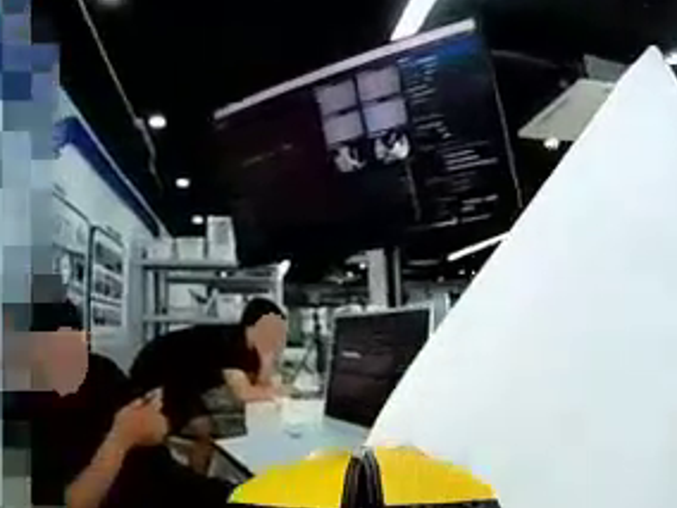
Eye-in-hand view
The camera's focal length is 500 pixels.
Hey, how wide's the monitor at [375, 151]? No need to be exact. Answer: 0.34 metres.
